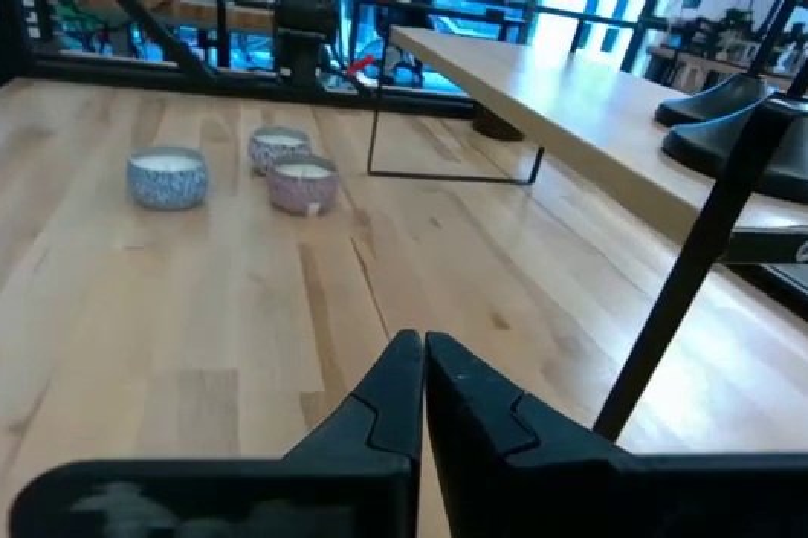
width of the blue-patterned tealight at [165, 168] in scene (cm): 5.6
